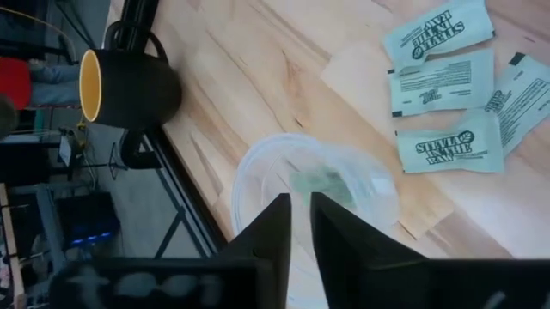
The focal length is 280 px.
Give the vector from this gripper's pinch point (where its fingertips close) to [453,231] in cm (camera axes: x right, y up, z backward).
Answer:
(10.9, -3.1, -7.6)

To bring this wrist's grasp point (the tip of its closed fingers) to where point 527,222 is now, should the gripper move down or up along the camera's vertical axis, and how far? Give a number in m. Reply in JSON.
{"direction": "down", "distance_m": 0.019}

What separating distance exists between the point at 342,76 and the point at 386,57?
37 mm

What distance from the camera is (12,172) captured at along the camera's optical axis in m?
3.096

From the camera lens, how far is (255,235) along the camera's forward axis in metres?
0.070

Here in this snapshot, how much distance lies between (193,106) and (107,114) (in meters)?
0.104

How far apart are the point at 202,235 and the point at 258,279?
350mm

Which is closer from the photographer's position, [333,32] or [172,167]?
[333,32]

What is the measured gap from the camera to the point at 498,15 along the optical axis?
164 mm

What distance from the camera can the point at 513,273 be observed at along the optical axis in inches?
1.38

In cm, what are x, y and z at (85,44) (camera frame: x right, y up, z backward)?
(-238.3, 141.6, -341.8)

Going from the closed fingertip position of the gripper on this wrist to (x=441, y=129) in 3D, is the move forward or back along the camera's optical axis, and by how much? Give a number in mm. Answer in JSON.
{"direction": "forward", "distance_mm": 78}

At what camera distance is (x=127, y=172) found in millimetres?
2855

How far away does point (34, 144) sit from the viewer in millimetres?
4019

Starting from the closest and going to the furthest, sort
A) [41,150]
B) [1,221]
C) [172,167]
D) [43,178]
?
1. [172,167]
2. [1,221]
3. [43,178]
4. [41,150]

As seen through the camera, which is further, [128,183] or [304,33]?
[128,183]

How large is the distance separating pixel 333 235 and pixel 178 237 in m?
2.364

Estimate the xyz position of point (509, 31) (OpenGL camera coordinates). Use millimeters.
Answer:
(136, 74, -162)

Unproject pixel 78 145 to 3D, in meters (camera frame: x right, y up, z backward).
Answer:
(-2.440, 0.154, -3.384)

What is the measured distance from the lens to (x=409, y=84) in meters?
0.196

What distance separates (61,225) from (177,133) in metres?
3.167

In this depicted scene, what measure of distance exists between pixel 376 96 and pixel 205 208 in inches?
10.30

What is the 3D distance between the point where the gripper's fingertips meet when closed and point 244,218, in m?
0.101

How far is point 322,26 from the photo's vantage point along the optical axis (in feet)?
0.797

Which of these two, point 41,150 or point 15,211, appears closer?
point 15,211

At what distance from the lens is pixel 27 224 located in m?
2.851

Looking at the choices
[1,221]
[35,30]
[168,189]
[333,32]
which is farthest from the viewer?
[35,30]
